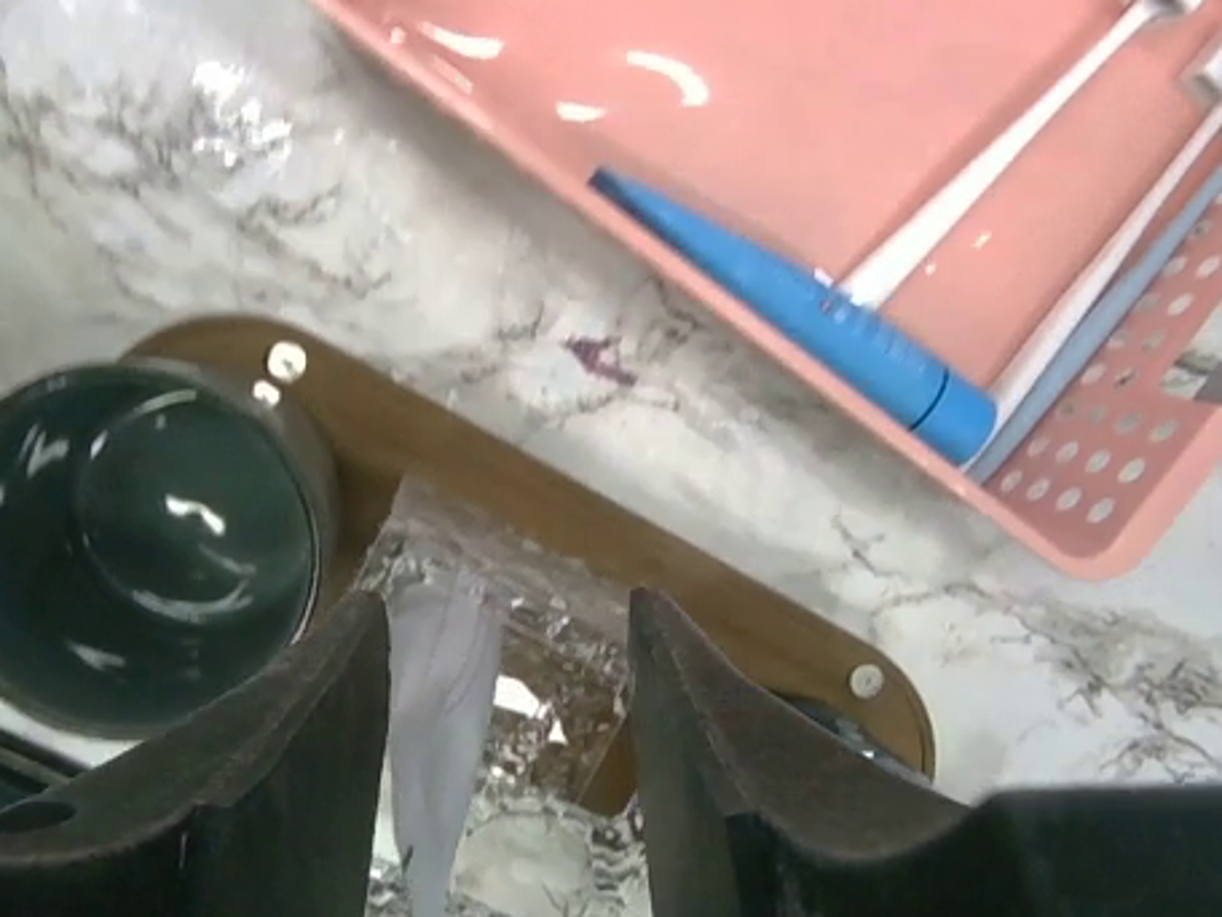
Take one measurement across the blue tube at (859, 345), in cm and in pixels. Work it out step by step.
Actual span ≈ 13.6 cm
Edge pixels: (642, 182), (985, 440)
Span in the image = √((985 - 642)² + (440 - 182)²) = 429 px
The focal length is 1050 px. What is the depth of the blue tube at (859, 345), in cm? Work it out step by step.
Distance from the camera = focal length × actual span / span in the image = 1050 × 13.6 / 429 = 33.3 cm
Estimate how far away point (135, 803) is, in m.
0.078
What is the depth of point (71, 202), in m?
0.338
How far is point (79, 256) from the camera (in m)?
0.341
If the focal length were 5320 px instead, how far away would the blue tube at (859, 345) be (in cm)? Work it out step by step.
Distance from the camera = focal length × actual span / span in the image = 5320 × 13.6 / 429 = 168.7 cm
